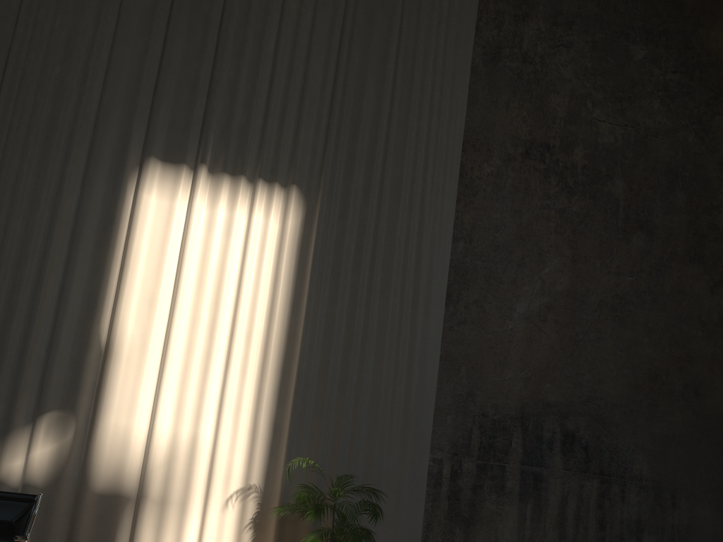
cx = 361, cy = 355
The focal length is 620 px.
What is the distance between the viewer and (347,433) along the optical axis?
22.3 ft

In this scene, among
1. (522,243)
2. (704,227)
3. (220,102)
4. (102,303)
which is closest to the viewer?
(102,303)

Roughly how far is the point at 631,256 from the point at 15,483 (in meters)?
7.58

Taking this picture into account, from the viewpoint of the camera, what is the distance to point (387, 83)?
7424 mm

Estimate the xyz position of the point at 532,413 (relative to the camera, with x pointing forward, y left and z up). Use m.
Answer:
(7.40, -2.03, -0.70)

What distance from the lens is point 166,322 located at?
668cm

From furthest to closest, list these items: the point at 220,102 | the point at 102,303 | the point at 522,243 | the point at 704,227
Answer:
the point at 704,227 > the point at 522,243 > the point at 220,102 > the point at 102,303

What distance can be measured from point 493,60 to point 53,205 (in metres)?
5.59

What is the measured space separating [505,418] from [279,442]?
2682 mm

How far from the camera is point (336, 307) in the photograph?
22.8 feet

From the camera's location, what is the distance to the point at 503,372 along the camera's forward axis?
24.3 feet

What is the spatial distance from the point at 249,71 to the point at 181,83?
79 centimetres

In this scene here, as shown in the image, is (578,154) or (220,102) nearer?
(220,102)

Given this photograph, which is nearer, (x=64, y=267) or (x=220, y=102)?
(x=64, y=267)

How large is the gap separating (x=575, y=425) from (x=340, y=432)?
289 cm

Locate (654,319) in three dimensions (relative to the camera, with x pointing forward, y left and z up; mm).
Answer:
(7861, -3708, 450)

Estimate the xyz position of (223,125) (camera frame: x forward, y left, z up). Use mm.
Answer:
(7057, 1570, 2604)

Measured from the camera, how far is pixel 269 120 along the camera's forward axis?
23.3 feet

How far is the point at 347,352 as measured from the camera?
692cm

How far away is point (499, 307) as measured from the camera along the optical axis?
24.6 feet

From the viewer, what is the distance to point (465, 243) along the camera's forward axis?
7542mm

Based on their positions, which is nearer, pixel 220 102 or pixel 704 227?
pixel 220 102

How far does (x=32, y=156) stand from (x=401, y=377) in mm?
4632
